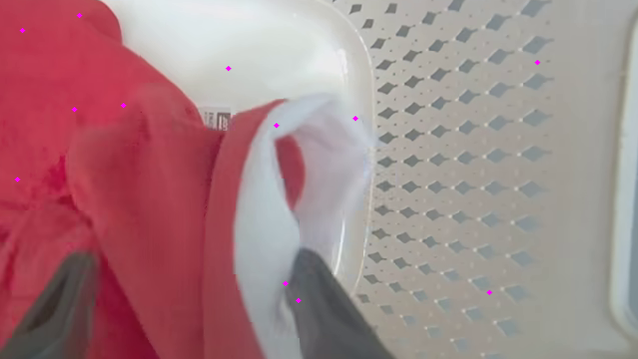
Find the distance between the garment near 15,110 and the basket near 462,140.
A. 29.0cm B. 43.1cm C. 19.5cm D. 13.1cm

C

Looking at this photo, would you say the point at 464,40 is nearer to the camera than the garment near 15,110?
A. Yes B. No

B

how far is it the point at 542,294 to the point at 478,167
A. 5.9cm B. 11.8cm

A

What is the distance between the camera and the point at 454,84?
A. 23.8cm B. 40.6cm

A

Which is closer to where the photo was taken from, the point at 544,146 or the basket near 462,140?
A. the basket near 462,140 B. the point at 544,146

B

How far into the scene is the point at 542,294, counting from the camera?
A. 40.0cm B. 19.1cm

B

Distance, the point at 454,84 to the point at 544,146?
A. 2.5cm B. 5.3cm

B

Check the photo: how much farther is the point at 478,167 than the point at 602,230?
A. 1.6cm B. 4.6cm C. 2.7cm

B

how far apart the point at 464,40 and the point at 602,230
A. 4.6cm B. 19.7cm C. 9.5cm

C

